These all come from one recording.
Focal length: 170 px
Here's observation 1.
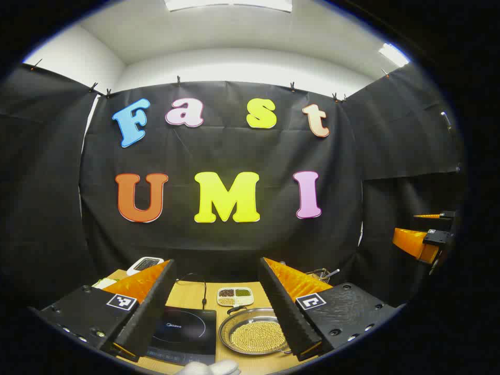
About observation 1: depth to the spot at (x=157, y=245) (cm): 70.3
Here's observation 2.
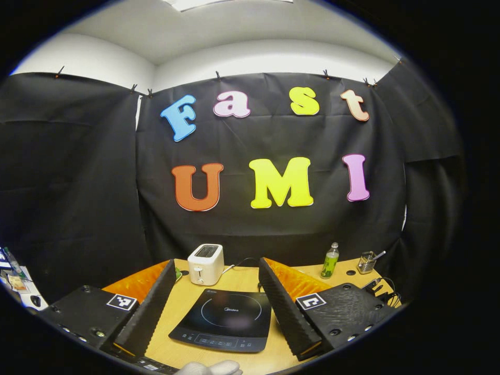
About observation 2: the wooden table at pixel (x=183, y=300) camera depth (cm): 44.8
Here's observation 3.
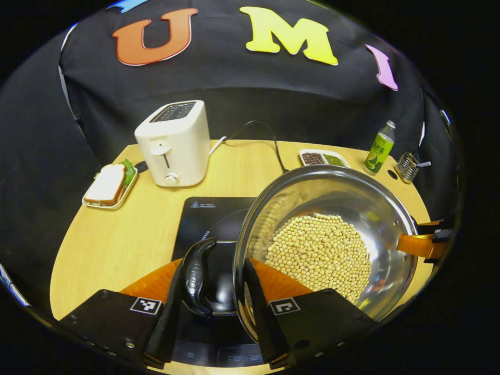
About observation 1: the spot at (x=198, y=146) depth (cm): 79.9
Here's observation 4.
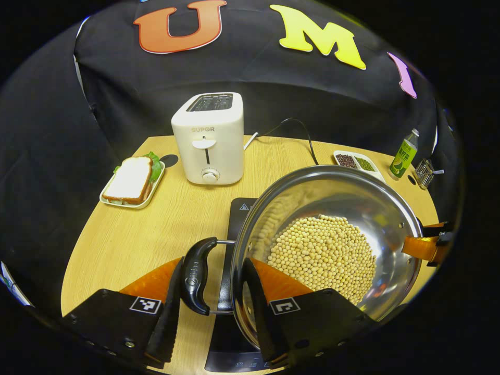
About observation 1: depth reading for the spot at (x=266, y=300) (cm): 54.1
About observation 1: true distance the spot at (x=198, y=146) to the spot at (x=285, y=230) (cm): 67.2
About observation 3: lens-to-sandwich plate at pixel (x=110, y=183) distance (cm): 26.6
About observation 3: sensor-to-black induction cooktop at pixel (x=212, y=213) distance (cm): 24.2
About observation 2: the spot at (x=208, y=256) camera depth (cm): 60.1
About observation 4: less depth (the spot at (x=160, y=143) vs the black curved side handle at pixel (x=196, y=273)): black curved side handle at pixel (x=196, y=273)
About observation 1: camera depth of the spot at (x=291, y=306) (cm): 6.7
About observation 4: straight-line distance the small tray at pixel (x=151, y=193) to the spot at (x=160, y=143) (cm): 23.5
